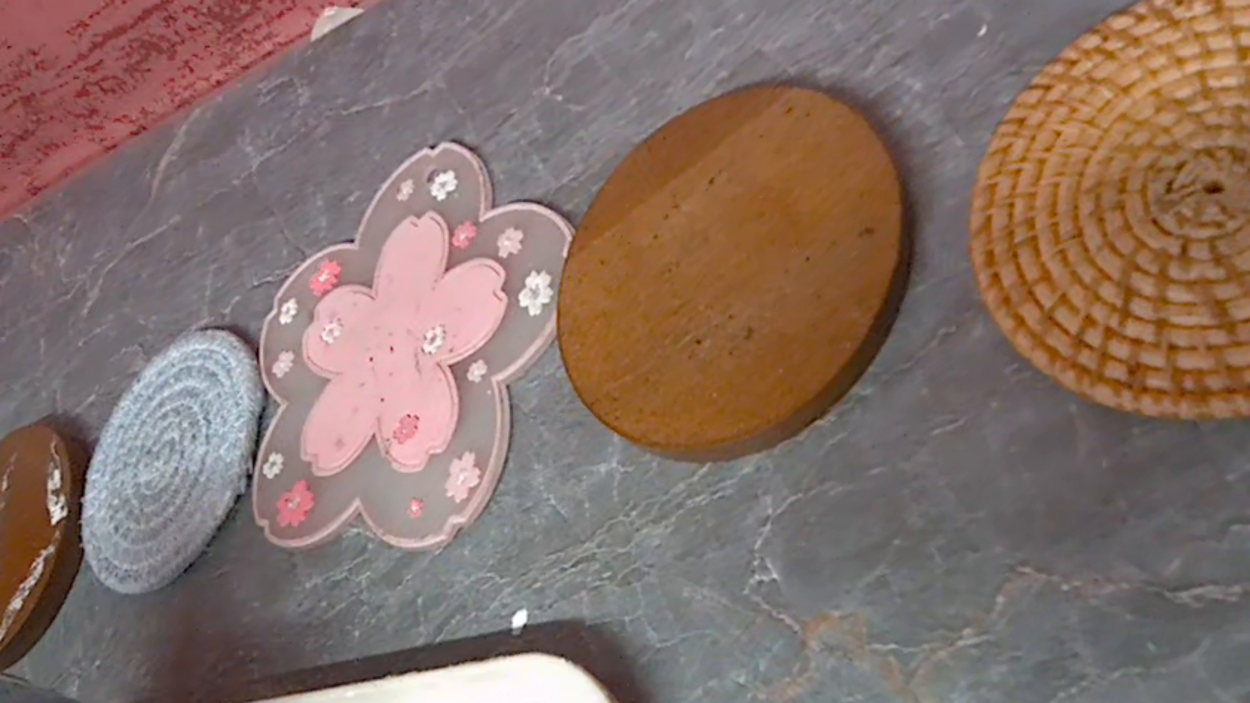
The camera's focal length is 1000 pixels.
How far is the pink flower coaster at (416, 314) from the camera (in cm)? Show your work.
Physical size: about 14.3 cm
Edges: (326, 539), (475, 158)
Apparent size = sqrt((475 - 326)^2 + (539 - 158)^2) = 409 px
Depth = focal length * physical size / apparent size = 1000 * 14.3 / 409 = 35.0 cm
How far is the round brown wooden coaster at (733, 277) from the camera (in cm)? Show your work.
Physical size: about 10.8 cm
Edges: (630, 440), (844, 104)
Apparent size = sqrt((844 - 630)^2 + (440 - 104)^2) = 398 px
Depth = focal length * physical size / apparent size = 1000 * 10.8 / 398 = 27.1 cm
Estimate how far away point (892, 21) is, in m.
0.299
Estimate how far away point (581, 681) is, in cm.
27.4
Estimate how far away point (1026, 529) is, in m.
0.234
